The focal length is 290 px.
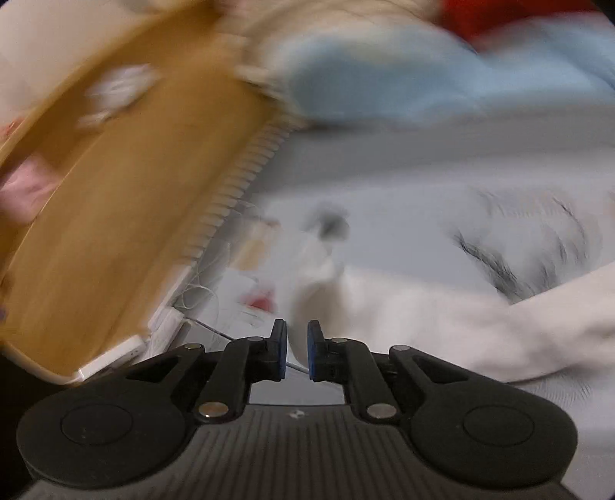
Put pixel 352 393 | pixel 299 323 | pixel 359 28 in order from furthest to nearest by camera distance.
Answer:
pixel 359 28, pixel 299 323, pixel 352 393

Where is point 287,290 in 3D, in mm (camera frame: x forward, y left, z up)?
(425, 19, -49)

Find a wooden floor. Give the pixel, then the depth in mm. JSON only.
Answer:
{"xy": [114, 200], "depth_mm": 593}

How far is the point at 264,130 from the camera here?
0.85m

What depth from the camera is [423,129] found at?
0.44 meters

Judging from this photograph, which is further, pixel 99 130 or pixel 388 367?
pixel 99 130

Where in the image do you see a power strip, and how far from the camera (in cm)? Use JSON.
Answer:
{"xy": [169, 319], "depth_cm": 59.9}

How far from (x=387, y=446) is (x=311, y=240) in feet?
1.35

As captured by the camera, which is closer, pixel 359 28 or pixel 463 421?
pixel 463 421

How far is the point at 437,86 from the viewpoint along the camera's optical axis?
0.44 meters

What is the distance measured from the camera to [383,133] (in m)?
0.51

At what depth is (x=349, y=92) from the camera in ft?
1.81

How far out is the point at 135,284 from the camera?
645 millimetres

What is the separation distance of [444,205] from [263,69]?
670mm

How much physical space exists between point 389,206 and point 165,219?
0.56 metres

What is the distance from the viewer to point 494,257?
0.833 feet

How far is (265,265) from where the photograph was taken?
19.50 inches

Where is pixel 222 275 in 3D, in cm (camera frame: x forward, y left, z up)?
(56.5, 15.8, -3.8)

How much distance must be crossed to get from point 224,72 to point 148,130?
0.30 m
